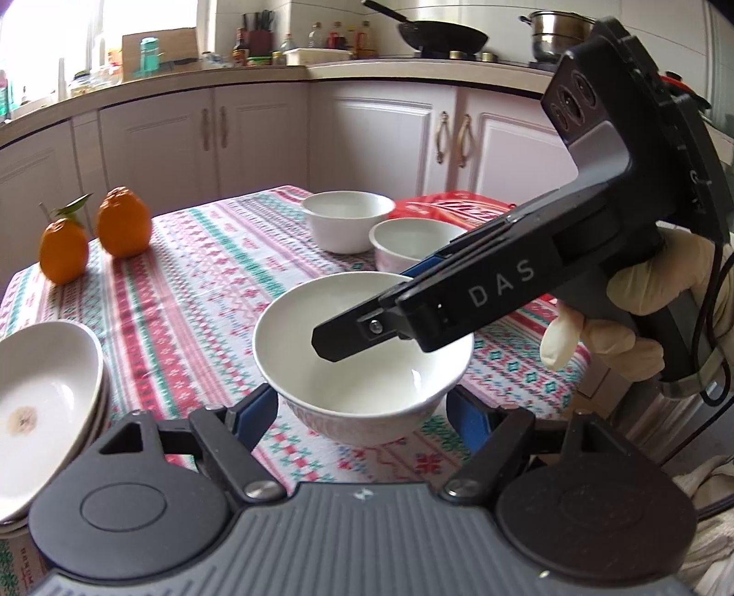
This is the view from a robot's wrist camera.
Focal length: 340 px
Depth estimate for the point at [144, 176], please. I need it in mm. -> about 841 mm
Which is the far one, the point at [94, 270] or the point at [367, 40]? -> the point at [367, 40]
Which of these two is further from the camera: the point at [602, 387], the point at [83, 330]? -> the point at [602, 387]
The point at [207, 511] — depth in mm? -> about 50 mm
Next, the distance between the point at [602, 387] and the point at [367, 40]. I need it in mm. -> about 1697 mm
